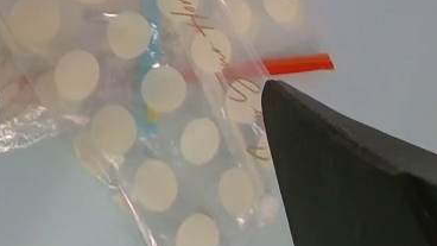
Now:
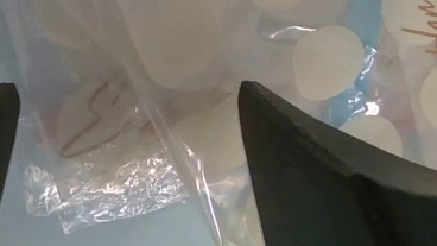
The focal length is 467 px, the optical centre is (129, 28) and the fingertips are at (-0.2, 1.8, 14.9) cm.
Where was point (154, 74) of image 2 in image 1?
[25, 46]
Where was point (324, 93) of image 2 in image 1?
[132, 53]
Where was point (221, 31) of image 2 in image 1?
[63, 19]
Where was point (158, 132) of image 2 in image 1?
[31, 82]
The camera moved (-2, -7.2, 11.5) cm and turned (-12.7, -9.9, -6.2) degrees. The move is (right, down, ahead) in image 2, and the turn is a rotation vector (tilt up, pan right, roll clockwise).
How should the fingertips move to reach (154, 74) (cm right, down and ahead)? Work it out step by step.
Match in image 1: (25, 46)
Lens distortion: small
Without the rotation = (25, 46) rotated by (12.7, 9.9, 6.2) degrees = (111, -65)
Disparity in y = -65 − 74 = -139 px
Pixels from centre = -65 − 28 = -93 px
Depth = (focal length × move down − pixels from centre × move ahead) / disparity = (467 × (-7.2) − (-93) × 11.5) / (-139) = (-3362.4 − (-1069.5)) / (-139) = -2292.9 / (-139) = 16.5 cm
Right of the camera = (x − centre x) × depth / focal length = (154 − 129) × 16.5 / 467 = 0.9 cm
Down from the camera = (y − centre y) × depth / focal length = (74 − 28) × 16.5 / 467 = 1.6 cm
From the fingertips = (right, down, depth) − fingertips = (0.9, 1.6, 16.5) − (-0.2, 1.8, 14.9) = (1.1, -0.2, 1.6) cm
If I closed now, would that point be between the fingertips? maybe
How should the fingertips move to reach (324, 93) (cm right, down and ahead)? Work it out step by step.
Match in image 1: (132, 53)
Lens distortion: small
Without the rotation = (132, 53) rotated by (12.7, 9.9, 6.2) degrees = (217, -47)
Disparity in y = -47 − 93 = -140 px
Pixels from centre = -47 − 28 = -75 px
Depth = (focal length × move down − pixels from centre × move ahead) / disparity = (467 × (-7.2) − (-75) × 11.5) / (-140) = (-3362.4 − (-862.5)) / (-140) = -2499.9 / (-140) = 17.9 cm
Right of the camera = (x − centre x) × depth / focal length = (324 − 129) × 17.9 / 467 = 7.5 cm
Down from the camera = (y − centre y) × depth / focal length = (93 − 28) × 17.9 / 467 = 2.5 cm
From the fingertips = (right, down, depth) − fingertips = (7.5, 2.5, 17.9) − (-0.2, 1.8, 14.9) = (7.7, 0.7, 3.0) cm
If I closed now, would that point be between the fingertips? no
